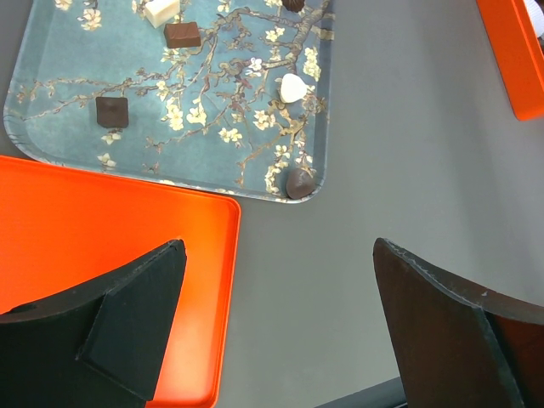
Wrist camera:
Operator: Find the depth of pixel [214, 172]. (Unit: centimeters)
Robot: 34.6 centimeters
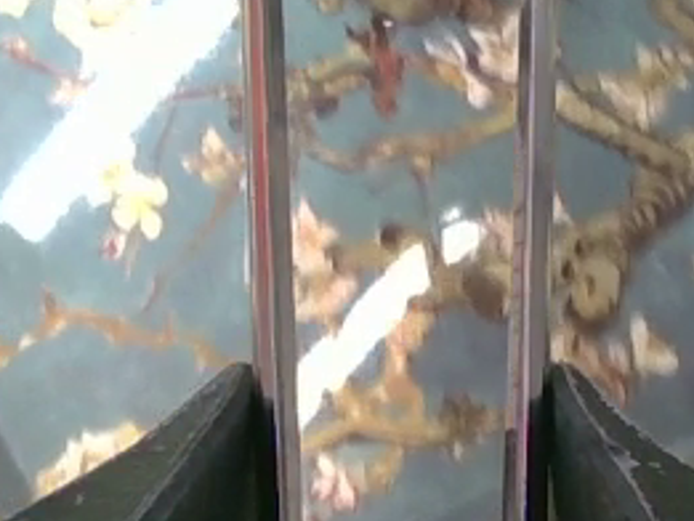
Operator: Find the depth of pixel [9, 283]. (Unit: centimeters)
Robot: 25.0 centimeters
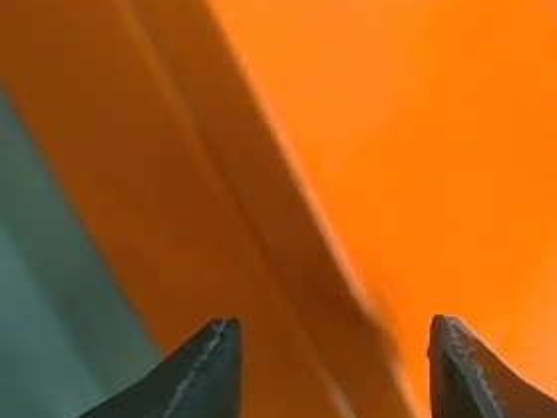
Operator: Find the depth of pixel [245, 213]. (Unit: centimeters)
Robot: 14.8 centimeters
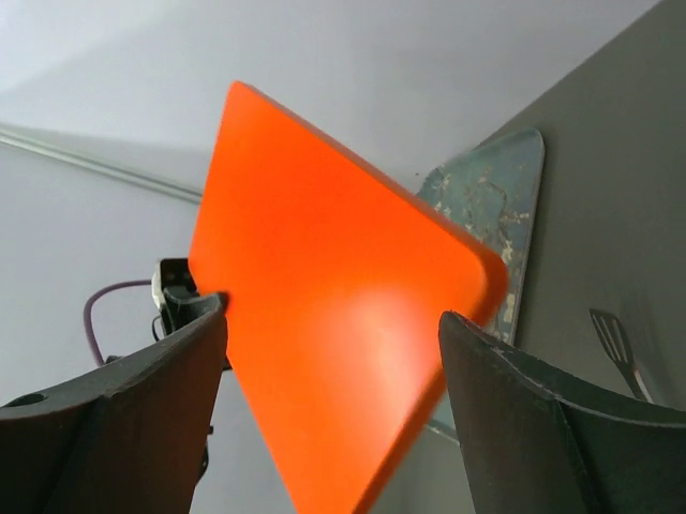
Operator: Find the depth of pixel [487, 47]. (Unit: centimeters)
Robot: 55.6 centimeters
